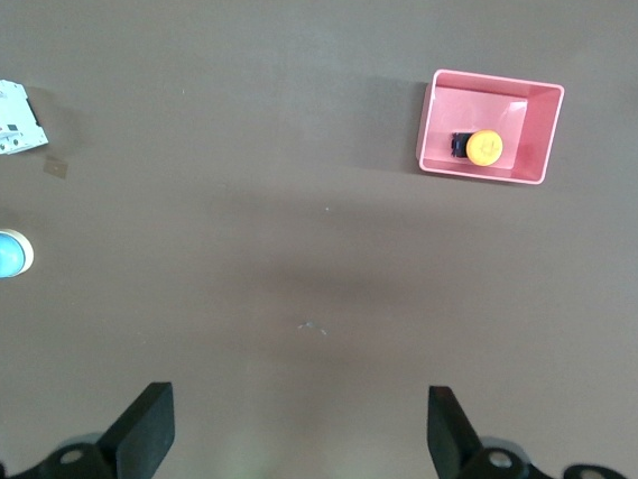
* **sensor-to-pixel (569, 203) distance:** 56 centimetres
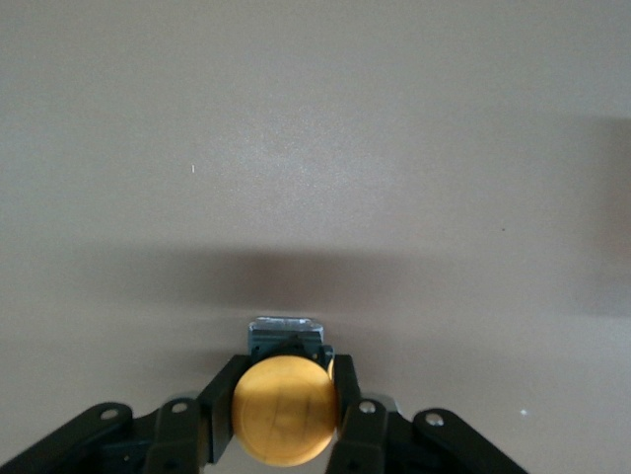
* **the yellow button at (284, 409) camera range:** 13 centimetres
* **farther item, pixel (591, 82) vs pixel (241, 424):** pixel (591, 82)
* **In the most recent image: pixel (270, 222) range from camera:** 20 centimetres
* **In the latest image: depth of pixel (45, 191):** 20 centimetres
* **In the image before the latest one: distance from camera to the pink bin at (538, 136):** 50 centimetres
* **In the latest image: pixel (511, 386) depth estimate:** 22 centimetres
